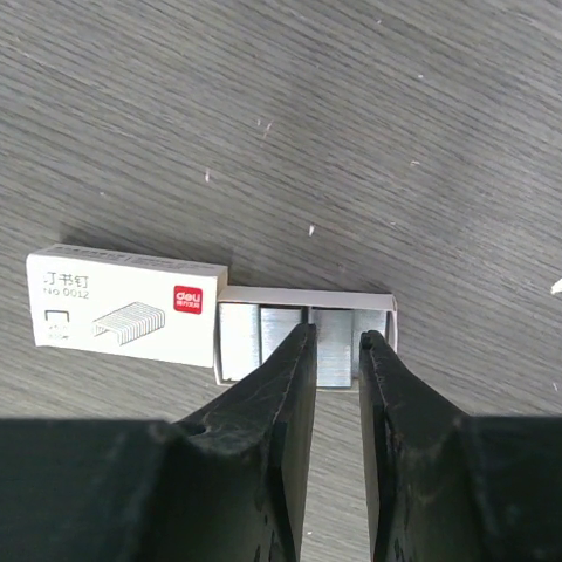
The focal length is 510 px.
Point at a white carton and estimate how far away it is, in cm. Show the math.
Pixel: (121, 303)
Opposite edges: (30, 292), (214, 316)
Span in pixels = √((214 − 30)² + (316 − 292)²) = 186 px
Physical span ≈ 5.4 cm
Distance = focal length × physical span ÷ span in pixels = 510 × 5.4 ÷ 186 = 14.8 cm
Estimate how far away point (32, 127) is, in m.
0.15
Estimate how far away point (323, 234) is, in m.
0.16
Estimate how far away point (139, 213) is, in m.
0.15
